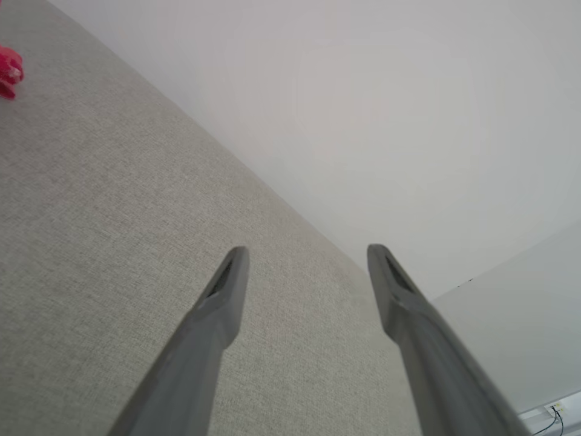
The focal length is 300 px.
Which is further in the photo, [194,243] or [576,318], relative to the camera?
[576,318]

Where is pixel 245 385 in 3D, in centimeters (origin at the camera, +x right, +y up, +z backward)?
(-3.3, -12.2, -21.2)

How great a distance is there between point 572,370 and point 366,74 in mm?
1485

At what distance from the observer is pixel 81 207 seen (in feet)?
0.686

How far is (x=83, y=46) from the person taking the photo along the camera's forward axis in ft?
1.142

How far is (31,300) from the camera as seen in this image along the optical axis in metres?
0.159

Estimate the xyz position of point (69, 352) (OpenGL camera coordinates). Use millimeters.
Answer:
(-117, -71, -157)

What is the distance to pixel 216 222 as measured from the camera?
0.300 meters

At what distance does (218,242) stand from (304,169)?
1.240 feet

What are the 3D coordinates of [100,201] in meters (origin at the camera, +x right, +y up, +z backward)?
(-0.138, 0.011, -0.223)

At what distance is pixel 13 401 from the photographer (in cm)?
13.2

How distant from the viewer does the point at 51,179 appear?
20.8cm

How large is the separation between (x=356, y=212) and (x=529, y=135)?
0.385 meters

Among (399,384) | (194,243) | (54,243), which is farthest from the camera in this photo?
(399,384)

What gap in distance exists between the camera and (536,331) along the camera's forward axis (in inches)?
38.36

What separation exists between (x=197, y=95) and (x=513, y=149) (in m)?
0.638

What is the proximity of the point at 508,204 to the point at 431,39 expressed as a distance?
410 millimetres

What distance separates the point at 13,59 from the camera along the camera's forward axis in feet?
0.651

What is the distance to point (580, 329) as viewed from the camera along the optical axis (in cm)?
96.1

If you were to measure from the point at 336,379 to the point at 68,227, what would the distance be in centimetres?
25.3

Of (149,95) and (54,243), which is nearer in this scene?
(54,243)

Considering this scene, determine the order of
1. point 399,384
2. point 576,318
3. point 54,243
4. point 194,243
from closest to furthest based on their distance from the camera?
point 54,243, point 194,243, point 399,384, point 576,318

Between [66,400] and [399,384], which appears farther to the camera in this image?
[399,384]
